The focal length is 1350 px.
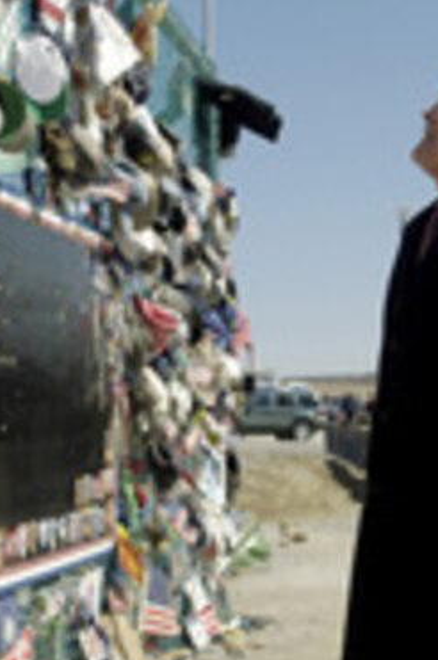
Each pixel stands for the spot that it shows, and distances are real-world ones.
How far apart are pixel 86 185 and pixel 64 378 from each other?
86 centimetres

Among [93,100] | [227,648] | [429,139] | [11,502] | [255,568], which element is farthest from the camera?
[255,568]

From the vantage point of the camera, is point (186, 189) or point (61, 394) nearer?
point (61, 394)

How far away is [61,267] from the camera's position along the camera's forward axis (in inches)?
223

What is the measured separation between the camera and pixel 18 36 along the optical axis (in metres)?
5.26

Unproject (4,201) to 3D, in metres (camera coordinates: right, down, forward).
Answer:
(-0.79, -0.47, 4.99)

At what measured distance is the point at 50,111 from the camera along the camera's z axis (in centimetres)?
545

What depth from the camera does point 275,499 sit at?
18.7 m

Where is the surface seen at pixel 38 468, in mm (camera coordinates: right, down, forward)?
(-732, 563, 5457)

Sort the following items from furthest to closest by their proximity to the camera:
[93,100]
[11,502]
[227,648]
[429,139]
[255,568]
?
1. [255,568]
2. [227,648]
3. [93,100]
4. [11,502]
5. [429,139]

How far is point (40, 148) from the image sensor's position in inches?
215

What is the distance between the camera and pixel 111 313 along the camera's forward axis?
6.49 meters

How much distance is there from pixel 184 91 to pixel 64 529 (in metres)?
3.86

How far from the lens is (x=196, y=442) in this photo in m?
8.36

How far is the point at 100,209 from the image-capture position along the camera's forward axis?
20.9 ft

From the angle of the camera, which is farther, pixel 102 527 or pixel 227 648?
pixel 227 648

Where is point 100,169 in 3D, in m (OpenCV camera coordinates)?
(-0.53, -0.71, 6.03)

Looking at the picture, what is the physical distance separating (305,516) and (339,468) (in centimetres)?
505

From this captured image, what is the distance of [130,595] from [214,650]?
1464 mm

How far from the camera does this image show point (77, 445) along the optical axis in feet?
19.7

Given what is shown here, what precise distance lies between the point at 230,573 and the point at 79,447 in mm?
5813

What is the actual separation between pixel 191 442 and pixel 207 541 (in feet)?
2.35

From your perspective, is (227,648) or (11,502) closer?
(11,502)
